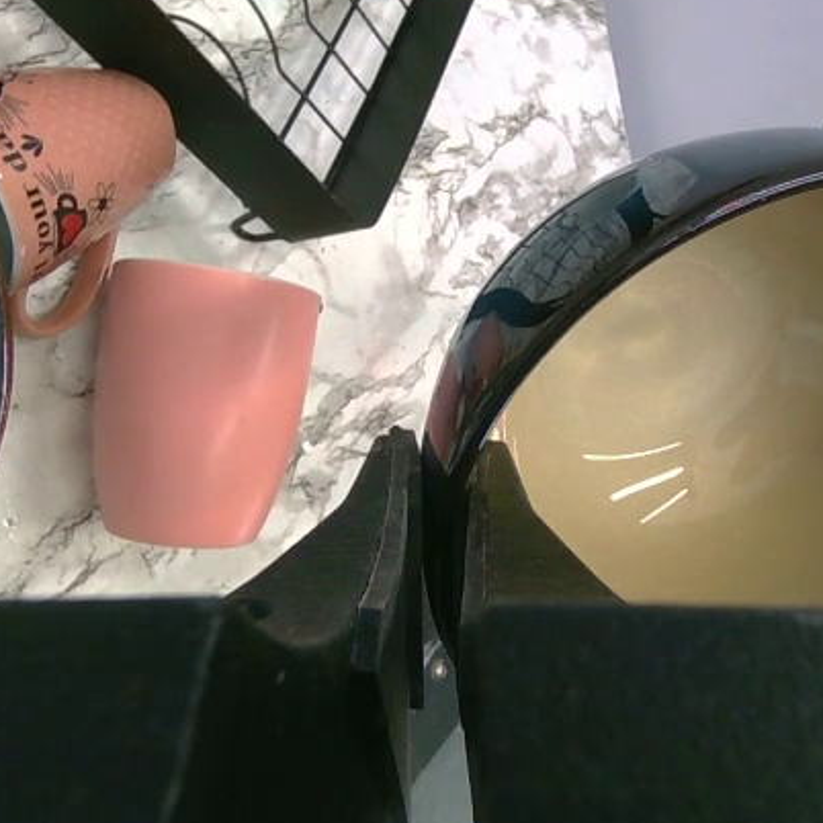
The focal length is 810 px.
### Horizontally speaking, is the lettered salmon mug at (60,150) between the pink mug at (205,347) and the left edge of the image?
Yes

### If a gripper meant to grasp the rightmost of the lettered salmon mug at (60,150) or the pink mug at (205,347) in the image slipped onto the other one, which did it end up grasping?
The lettered salmon mug

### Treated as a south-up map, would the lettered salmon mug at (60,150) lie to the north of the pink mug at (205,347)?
No

